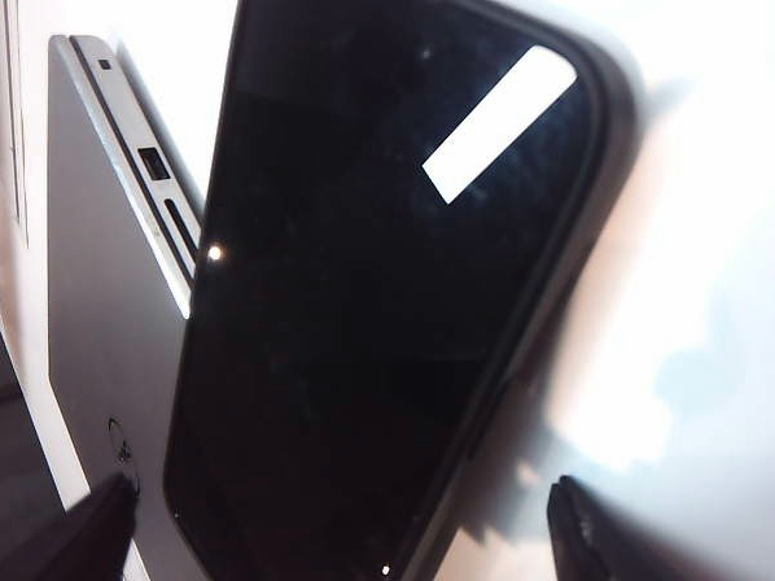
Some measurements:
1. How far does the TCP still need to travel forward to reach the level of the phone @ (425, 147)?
The phone @ (425, 147): 0.022 m.
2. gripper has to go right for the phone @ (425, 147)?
Yes.
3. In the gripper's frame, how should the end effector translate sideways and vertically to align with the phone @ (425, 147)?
It's 0.012 m right and 0.051 m up in the gripper's frame.
